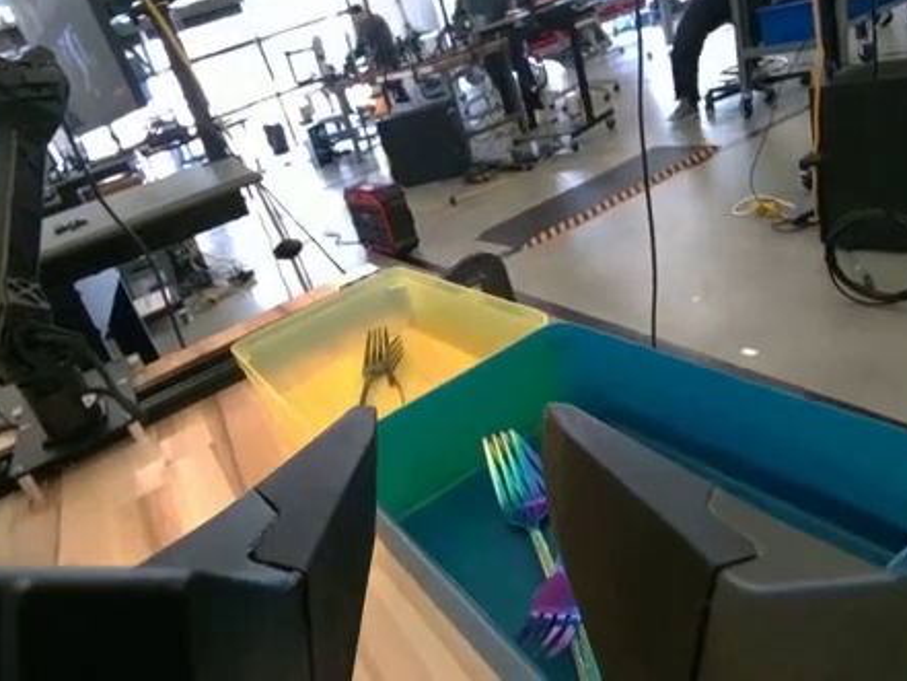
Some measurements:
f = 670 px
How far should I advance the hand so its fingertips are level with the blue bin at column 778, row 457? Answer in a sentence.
Ignoring sideways offset, the blue bin at column 778, row 457 is ahead of the fingertips along the approach axis by 19.2 centimeters.

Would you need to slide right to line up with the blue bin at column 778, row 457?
yes

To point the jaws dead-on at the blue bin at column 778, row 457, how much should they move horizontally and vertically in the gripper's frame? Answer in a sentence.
In the gripper's frame, pointing the fingers straight at the blue bin at column 778, row 457 calls for a shift of 17.8 centimeters to the right and 13.0 centimeters down.

